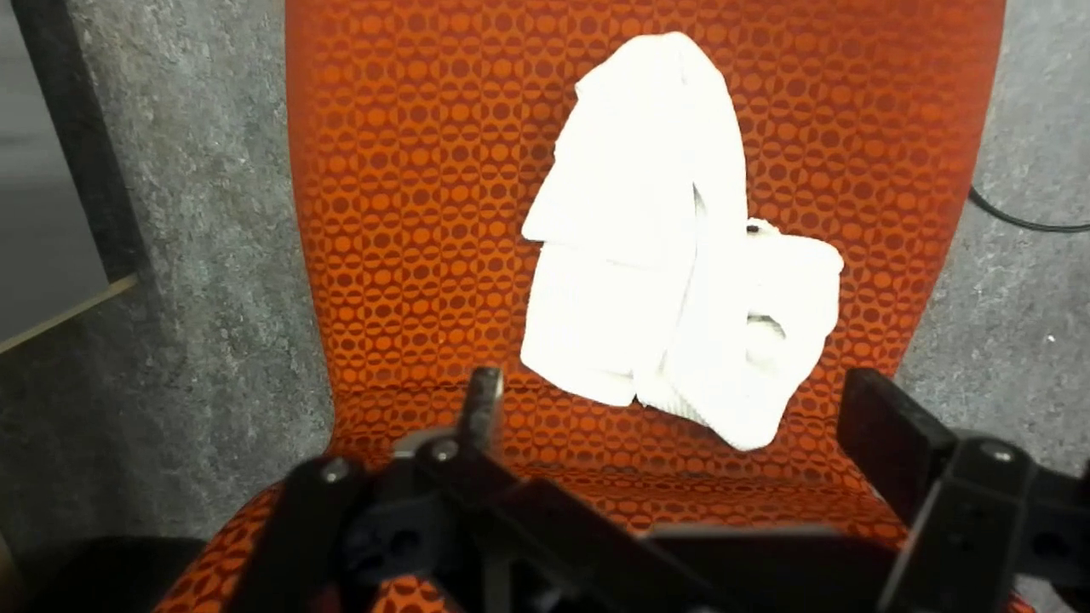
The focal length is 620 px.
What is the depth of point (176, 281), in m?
1.122
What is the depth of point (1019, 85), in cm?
89.9
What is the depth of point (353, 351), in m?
0.514
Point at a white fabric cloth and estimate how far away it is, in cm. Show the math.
Location: (683, 307)
Edges: (544, 182), (837, 292)
Span in pixels = √((837 − 544)² + (292 − 182)²) = 313 px
Real span ≈ 21.9 cm
Depth = focal length × real span ÷ span in pixels = 620 × 21.9 ÷ 313 = 43.4 cm
